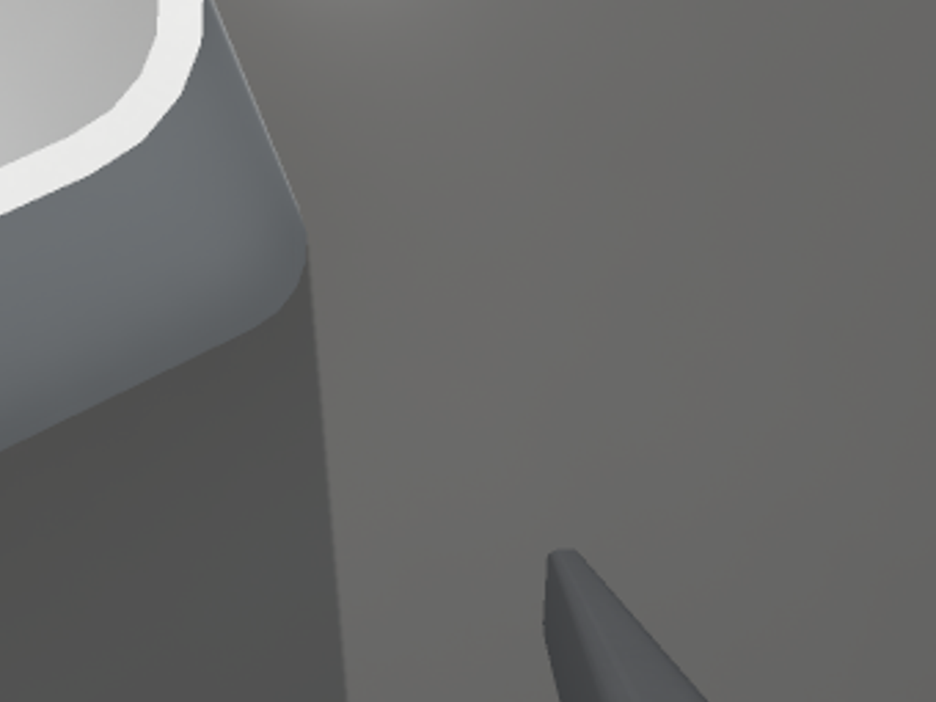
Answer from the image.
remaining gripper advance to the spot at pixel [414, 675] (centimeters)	1.9
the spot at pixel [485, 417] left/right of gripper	right
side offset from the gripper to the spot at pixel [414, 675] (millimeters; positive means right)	28
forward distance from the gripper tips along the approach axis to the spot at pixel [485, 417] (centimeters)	3.6
